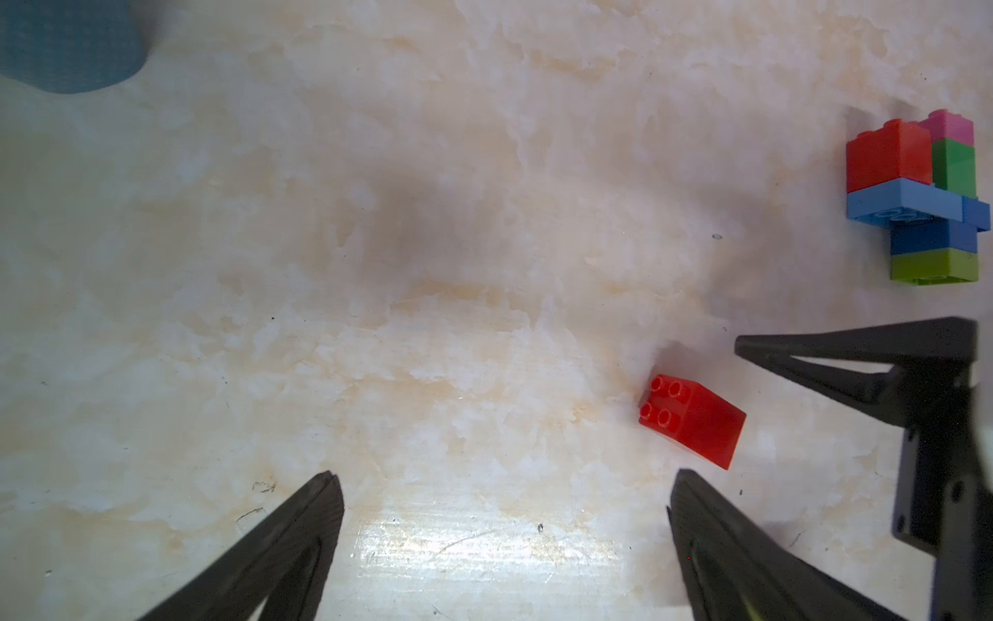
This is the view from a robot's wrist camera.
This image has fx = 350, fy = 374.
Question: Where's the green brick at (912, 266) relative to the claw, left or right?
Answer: right

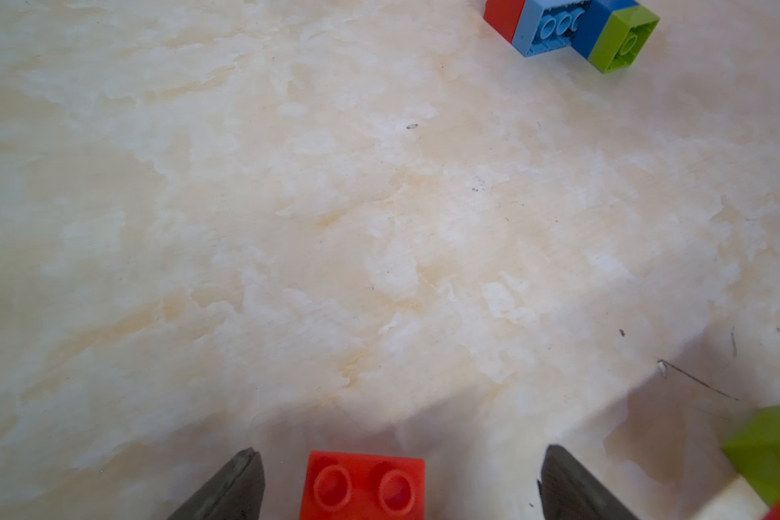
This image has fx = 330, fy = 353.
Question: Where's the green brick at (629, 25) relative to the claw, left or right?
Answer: right

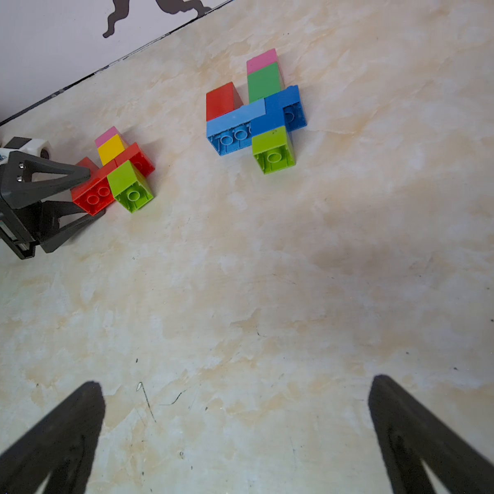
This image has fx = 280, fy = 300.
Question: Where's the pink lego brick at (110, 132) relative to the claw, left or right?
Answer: left

